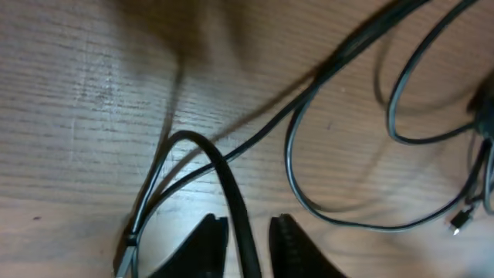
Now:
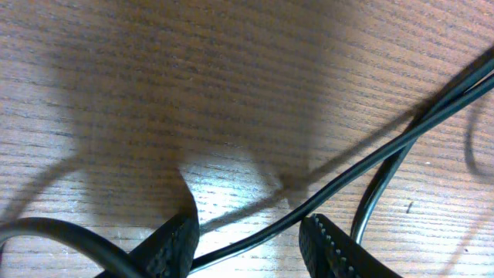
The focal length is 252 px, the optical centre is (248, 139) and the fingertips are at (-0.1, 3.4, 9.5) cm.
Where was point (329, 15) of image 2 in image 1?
out of view
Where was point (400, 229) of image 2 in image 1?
[324, 143]
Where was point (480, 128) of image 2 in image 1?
[384, 65]
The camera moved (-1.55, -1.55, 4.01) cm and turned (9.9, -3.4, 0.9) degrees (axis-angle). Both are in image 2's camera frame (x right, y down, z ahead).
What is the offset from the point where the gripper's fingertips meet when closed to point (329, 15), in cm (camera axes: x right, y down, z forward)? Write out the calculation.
In image 1: out of view, so can't triangulate
Estimated depth ≈ 8.2 cm
Right of the camera = (x - centre x) · depth / focal length = (329 - 248) · 8.2 / 252 = 2.6 cm
Down from the camera = (y - centre y) · depth / focal length = (15 - 139) · 8.2 / 252 = -4.0 cm
Offset = (right, down, depth) - fingertips = (2.6, -4.0, 8.2) - (-0.1, 3.4, 9.5) = (2.7, -7.4, -1.3) cm
Is that point where the fingertips would close? no
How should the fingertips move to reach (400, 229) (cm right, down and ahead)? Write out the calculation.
In image 1: (324, 143)
Lens distortion: small
With the camera's turn undone = (324, 143) rotated by (-9.9, 3.4, -0.9) degrees = (343, 186)
Shift in x = 343 - 400 = -57 px
Pixels from centre = 343 - 248 = 95 px
Depth = (focal length · move right - pixels from centre · move ahead) / shift = (252 · (-1.55) - 95 · 4.01) / (-57) = (-390.6 - 380.95) / (-57) = -771.55 / (-57) = 13.5 cm
Right of the camera ≈ 8.3 cm
Down from the camera ≈ 4.9 cm
Offset = (right, down, depth) - fingertips = (8.3, 4.9, 13.5) - (-0.1, 3.4, 9.5) = (8.4, 1.5, 4.0) cm
Is that point where the fingertips would close? no
